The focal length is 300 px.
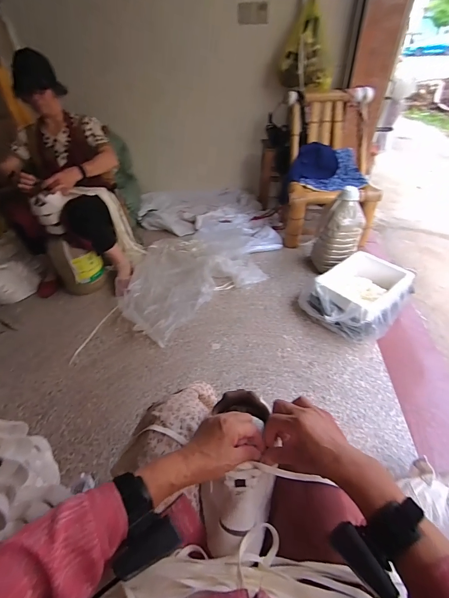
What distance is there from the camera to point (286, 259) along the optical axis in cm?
161.2

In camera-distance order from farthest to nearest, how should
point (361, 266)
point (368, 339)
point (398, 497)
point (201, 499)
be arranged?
point (361, 266)
point (368, 339)
point (201, 499)
point (398, 497)

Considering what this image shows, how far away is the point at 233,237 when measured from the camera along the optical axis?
1.672m

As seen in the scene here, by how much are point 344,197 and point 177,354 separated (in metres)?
0.972

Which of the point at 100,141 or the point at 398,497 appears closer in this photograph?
the point at 398,497

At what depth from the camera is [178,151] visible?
212.2 centimetres

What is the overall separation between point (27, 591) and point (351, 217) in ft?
4.656

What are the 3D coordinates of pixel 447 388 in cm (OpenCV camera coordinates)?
(82.0, 33.1, 109.3)

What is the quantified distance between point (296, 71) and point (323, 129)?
1.061 ft

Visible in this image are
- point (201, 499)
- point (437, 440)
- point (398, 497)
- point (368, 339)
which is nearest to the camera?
point (398, 497)

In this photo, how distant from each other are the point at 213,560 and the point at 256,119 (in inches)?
85.40

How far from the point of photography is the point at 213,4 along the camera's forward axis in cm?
166.7

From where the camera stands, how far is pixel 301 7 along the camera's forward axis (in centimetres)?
153.5

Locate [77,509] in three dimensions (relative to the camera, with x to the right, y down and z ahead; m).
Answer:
(-0.150, 0.214, 0.303)

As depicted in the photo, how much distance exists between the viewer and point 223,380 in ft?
3.400

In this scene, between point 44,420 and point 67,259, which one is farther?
point 67,259

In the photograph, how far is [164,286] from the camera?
1380 mm

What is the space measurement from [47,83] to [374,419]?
1774 mm

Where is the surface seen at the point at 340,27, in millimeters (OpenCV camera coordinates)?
(605, -1417, 1550)

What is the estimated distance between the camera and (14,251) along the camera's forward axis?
4.572 feet

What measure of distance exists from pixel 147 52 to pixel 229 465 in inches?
92.48

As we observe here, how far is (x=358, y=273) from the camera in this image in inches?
51.43

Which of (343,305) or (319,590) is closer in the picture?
(319,590)
